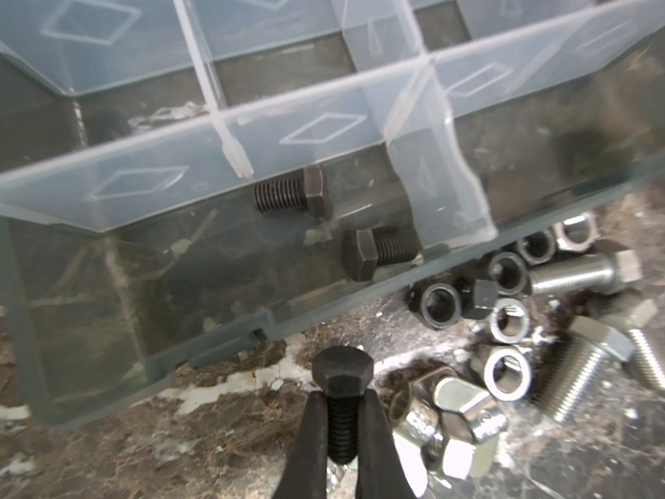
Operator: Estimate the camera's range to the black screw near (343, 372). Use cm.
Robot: about 8.6 centimetres
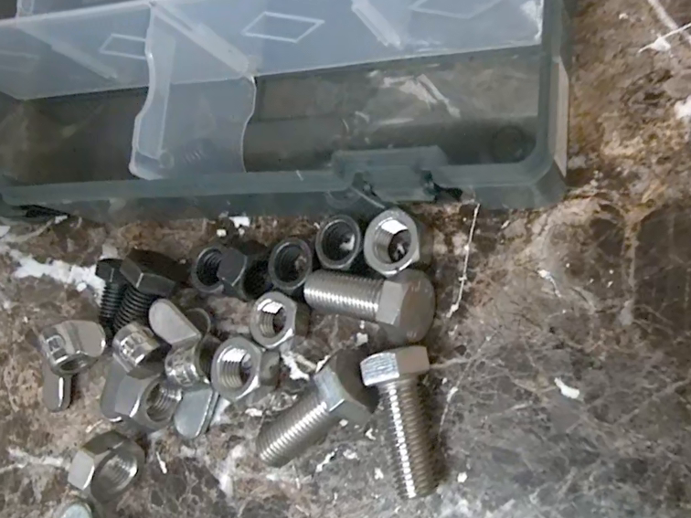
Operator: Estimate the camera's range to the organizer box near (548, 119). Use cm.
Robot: about 17.9 centimetres
